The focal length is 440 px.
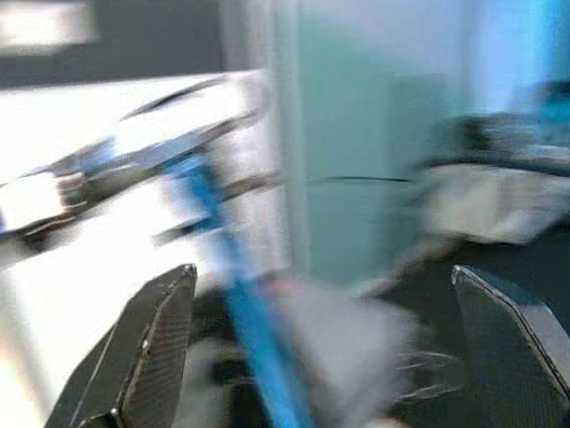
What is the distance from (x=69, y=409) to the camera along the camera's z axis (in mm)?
65

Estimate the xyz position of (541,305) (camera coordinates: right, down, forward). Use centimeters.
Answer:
(5.2, 1.9, 8.6)

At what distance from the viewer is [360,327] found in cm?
91.9

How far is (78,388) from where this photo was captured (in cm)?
6.9

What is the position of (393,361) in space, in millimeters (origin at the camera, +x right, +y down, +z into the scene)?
(228, 309, 890)

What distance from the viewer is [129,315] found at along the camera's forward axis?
8.5 centimetres

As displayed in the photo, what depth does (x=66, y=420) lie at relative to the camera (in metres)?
0.064

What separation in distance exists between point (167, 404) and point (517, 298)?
74 mm

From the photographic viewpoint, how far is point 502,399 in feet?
0.277

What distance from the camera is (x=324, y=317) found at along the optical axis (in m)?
0.949

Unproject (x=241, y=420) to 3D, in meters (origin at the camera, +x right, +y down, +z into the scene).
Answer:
(-0.087, 0.416, 0.857)

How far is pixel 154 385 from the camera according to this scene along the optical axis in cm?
7.9

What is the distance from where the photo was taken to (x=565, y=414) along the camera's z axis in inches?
2.63
